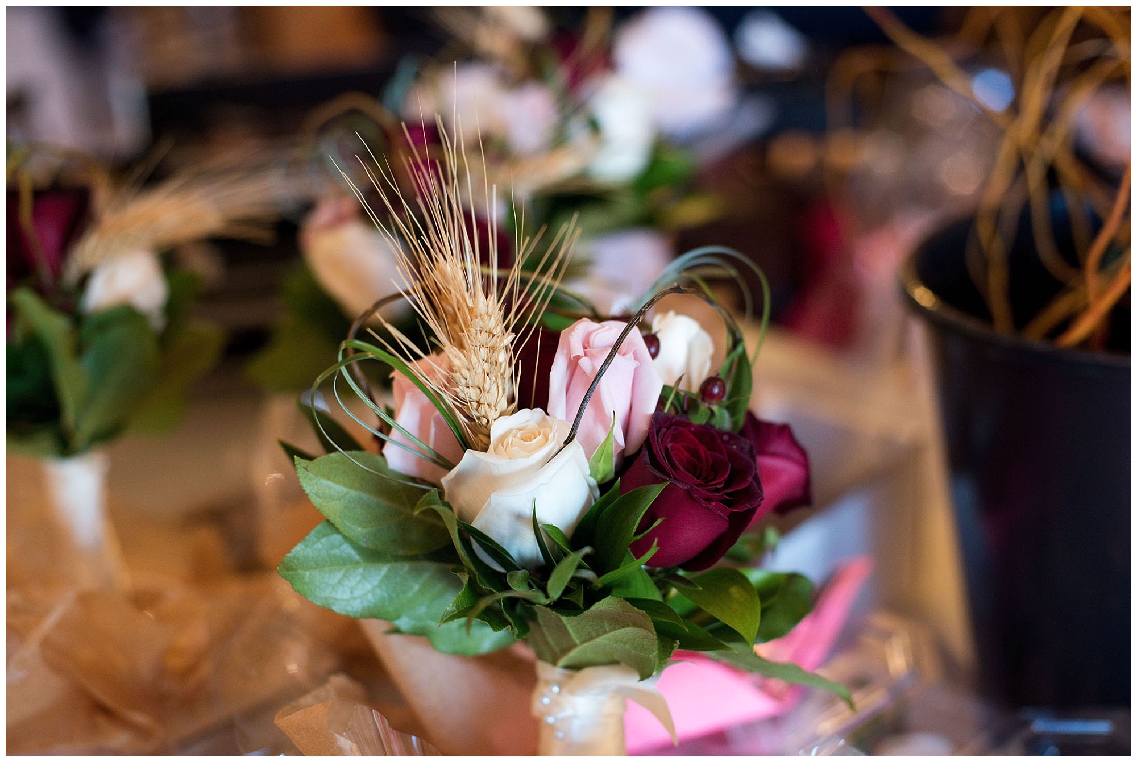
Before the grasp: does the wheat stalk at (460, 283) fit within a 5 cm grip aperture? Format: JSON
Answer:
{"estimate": false}
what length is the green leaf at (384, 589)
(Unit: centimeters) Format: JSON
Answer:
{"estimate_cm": 9.2}
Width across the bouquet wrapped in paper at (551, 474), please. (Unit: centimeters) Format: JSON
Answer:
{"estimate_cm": 19.0}
